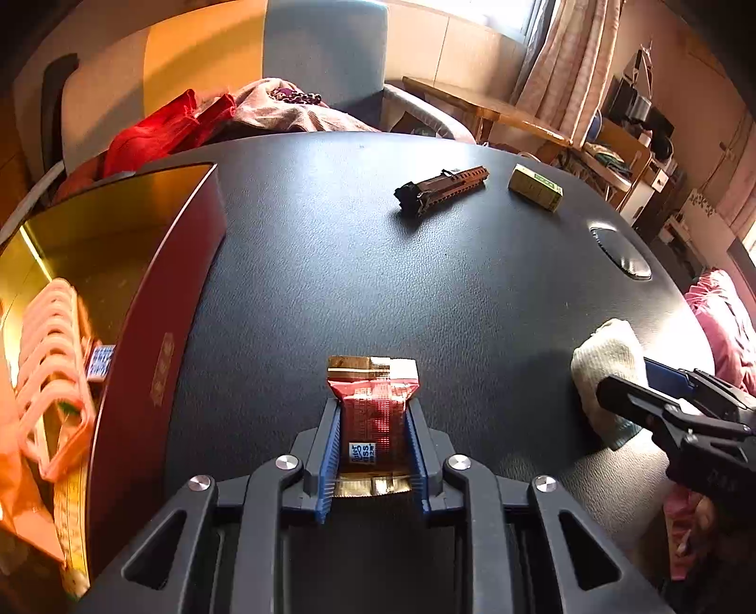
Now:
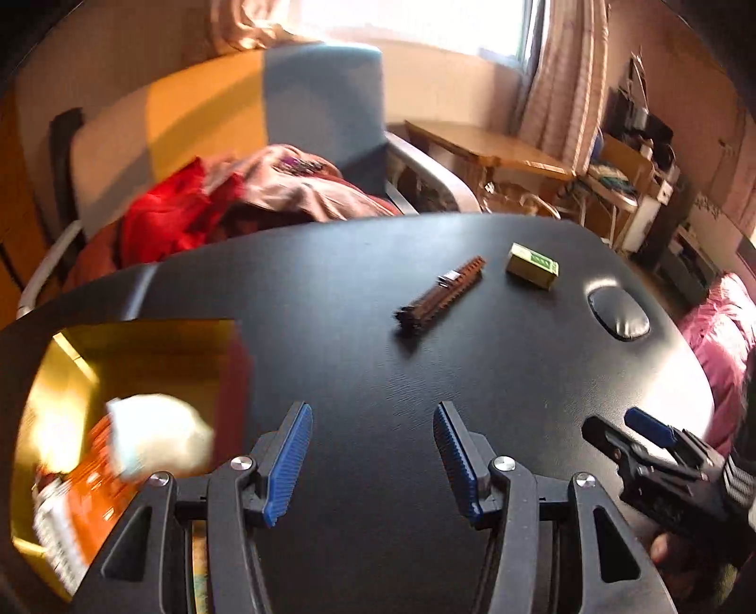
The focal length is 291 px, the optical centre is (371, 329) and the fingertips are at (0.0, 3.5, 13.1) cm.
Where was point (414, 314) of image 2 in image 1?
[420, 188]
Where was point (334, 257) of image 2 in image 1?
[328, 154]
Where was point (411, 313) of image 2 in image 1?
[417, 187]
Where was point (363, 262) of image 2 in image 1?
[359, 159]
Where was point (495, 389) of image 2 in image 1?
[504, 281]
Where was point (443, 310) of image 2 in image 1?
[446, 201]
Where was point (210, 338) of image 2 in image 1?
[183, 196]
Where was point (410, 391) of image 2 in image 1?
[409, 266]
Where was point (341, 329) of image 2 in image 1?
[331, 211]
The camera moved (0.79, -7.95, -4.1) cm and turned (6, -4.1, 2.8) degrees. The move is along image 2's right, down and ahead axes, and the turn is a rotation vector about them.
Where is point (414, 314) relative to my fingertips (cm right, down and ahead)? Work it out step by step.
In image 1: (420, 188)
Lens distortion: too large to triangulate
Depth by eye ≈ 27.1 cm
Right of the camera = (x − centre x) × depth ÷ focal length = (414 − 371) × 27.1 ÷ 291 = 4.0 cm
Down from the camera = (y − centre y) × depth ÷ focal length = (314 − 329) × 27.1 ÷ 291 = -1.4 cm
From the fingertips = (right, down, depth) − fingertips = (4.0, -1.4, 27.1) − (0.0, 3.5, 13.1) = (4.0, -4.9, 14.0) cm
Is that point where the fingertips would close? no
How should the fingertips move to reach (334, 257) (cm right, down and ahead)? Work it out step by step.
In image 1: (328, 154)
Lens distortion: too large to triangulate
Depth by eye ≈ 36.2 cm
Right of the camera ≈ -4.7 cm
Down from the camera ≈ -9.2 cm
From the fingertips = (right, down, depth) − fingertips = (-4.7, -9.2, 36.2) − (0.0, 3.5, 13.1) = (-4.7, -12.7, 23.1) cm
Is that point where the fingertips would close? no
